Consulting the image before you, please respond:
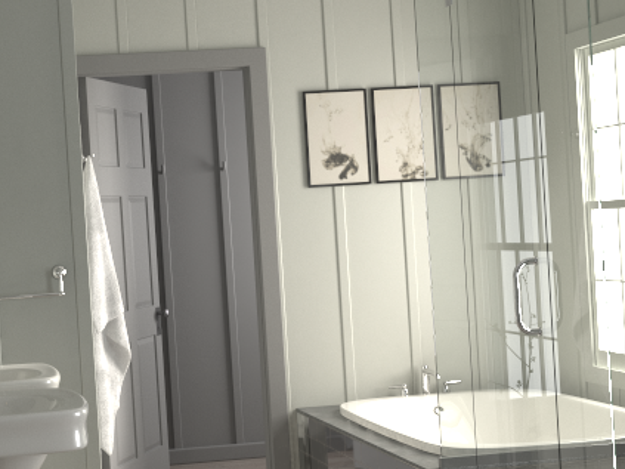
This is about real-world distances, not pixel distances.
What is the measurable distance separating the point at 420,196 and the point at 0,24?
2.41 meters

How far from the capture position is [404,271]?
21.3ft

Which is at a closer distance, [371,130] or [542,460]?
[542,460]

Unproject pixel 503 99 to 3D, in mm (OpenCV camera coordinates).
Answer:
(563, -405, 4098)

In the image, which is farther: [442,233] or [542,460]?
[442,233]

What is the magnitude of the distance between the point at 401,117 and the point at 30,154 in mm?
2140

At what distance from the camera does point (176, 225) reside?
296 inches

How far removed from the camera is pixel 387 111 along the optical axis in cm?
646

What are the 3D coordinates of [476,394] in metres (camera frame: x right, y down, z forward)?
(0.53, 0.52, 4.43)

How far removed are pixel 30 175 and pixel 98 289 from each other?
20.7 inches

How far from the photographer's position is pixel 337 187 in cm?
640

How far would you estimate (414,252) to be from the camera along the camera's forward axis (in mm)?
6505

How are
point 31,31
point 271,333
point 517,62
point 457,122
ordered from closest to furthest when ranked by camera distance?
point 517,62
point 457,122
point 31,31
point 271,333

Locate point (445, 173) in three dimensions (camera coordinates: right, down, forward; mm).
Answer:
(439, -204, 4556)

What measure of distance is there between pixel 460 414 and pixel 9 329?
1717 millimetres

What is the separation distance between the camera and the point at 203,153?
7.55m

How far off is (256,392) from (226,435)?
30cm

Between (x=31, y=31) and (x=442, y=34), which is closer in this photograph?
(x=442, y=34)

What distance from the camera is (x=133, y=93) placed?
670 cm

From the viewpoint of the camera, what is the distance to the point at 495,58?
413 centimetres

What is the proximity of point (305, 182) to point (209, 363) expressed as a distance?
1.65 metres

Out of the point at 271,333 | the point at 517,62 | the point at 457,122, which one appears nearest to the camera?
the point at 517,62

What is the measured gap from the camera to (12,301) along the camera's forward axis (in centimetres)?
496
